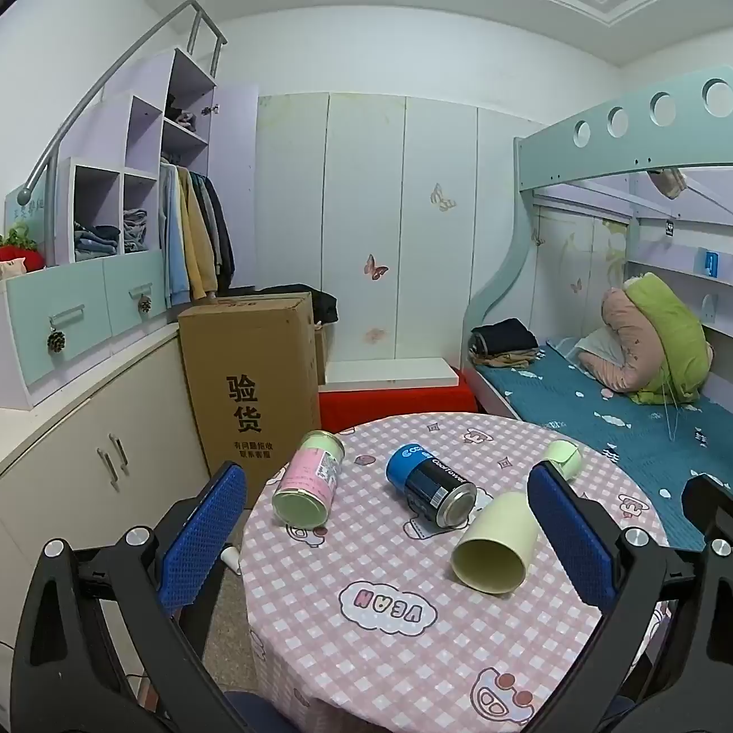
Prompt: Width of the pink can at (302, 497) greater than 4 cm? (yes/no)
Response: yes

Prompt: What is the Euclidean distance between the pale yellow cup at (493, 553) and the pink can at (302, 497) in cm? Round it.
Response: about 22 cm

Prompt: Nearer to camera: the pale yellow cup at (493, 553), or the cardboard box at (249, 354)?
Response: the pale yellow cup

